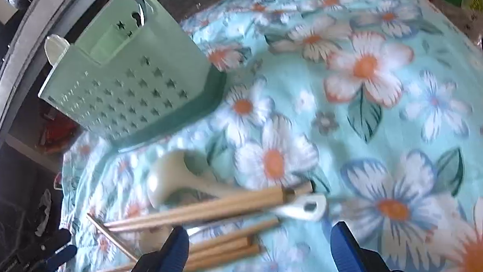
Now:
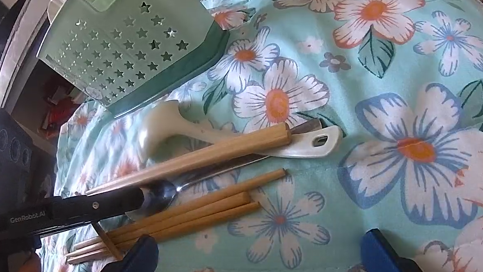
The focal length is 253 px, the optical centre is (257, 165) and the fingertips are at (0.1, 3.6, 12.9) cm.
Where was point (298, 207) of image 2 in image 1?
[289, 255]
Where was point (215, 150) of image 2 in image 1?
[220, 205]
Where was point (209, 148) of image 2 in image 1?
[215, 202]
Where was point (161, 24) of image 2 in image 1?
[161, 76]
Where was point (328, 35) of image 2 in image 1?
[320, 89]
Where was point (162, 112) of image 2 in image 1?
[169, 164]
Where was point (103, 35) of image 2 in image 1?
[105, 85]
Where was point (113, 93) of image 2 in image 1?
[116, 132]
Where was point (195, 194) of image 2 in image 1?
[204, 238]
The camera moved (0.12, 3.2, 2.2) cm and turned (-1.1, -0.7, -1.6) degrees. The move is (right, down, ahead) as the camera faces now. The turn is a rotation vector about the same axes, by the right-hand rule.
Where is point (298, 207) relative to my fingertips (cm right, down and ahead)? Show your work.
Same point in image 1: (289, 255)
Lens distortion: too large to triangulate
Depth ≈ 11.9 cm
Right of the camera = (x - centre x) · depth / focal length = (298 - 257) · 11.9 / 253 = 1.9 cm
Down from the camera = (y - centre y) · depth / focal length = (207 - 165) · 11.9 / 253 = 2.0 cm
From the fingertips = (right, down, depth) - fingertips = (1.9, 2.0, 11.9) - (0.1, 3.6, 12.9) = (1.8, -1.6, -1.0) cm
Would the fingertips close on that exact spot? no
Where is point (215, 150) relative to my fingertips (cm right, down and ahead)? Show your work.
Same point in image 1: (220, 205)
Lens distortion: small
Corrected for the turn = (220, 205) rotated by (1.1, 0.7, 1.6) degrees = (222, 199)
Shift in y = 199 - 150 = 49 px
Pixels from centre = 199 - 165 = 34 px
Depth = (focal length · move down - pixels from centre · move ahead) / shift = (253 · 3.2 - 34 · 2.2) / 49 = (809.6 - 74.8) / 49 = 734.8 / 49 = 15.0 cm
Right of the camera = (x - centre x) · depth / focal length = (215 - 257) · 15.0 / 253 = -2.5 cm
Down from the camera = (y - centre y) · depth / focal length = (150 - 165) · 15.0 / 253 = -0.9 cm
From the fingertips = (right, down, depth) - fingertips = (-2.5, -0.9, 15.0) - (0.1, 3.6, 12.9) = (-2.6, -4.5, 2.1) cm
Would the fingertips close on that exact spot? no
